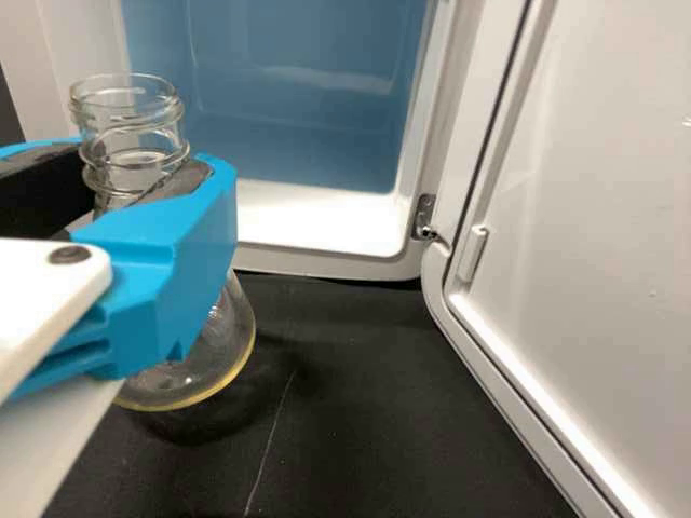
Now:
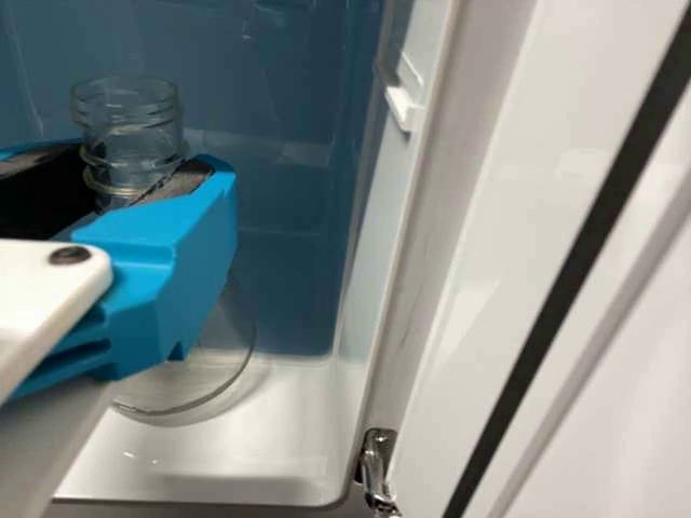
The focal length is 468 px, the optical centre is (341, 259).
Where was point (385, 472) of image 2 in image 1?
[430, 219]
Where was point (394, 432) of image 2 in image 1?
[435, 196]
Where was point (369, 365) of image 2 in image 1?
[424, 146]
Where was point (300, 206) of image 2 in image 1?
[369, 108]
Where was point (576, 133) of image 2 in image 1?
out of view
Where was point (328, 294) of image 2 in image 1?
[390, 163]
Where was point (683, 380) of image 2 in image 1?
[559, 71]
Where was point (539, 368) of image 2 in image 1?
[506, 93]
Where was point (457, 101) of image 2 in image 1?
out of view
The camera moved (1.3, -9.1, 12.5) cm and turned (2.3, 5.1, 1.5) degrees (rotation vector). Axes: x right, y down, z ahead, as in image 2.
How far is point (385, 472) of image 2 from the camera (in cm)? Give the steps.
Same point in image 1: (430, 219)
Lens distortion: small
Corrected for the turn = (430, 219) rotated by (-2.3, -5.1, -1.5) degrees = (386, 237)
Parallax in y = 237 − 472 = -235 px
Pixels from centre = 237 − 259 = -22 px
Depth = (focal length × move down − pixels from centre × move ahead) / parallax = (468 × (-9.1) − (-22) × 12.5) / (-235) = (-4258.8 − (-275)) / (-235) = -3983.8 / (-235) = 17.0 cm
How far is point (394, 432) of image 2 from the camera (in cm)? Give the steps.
Same point in image 1: (435, 196)
Lens distortion: small
Corrected for the turn = (435, 196) rotated by (-2.3, -5.1, -1.5) degrees = (391, 214)
Parallax in y = 214 − 432 = -218 px
Pixels from centre = 214 − 259 = -45 px
Depth = (focal length × move down − pixels from centre × move ahead) / parallax = (468 × (-9.1) − (-45) × 12.5) / (-218) = (-4258.8 − (-562.5)) / (-218) = -3696.3 / (-218) = 17.0 cm
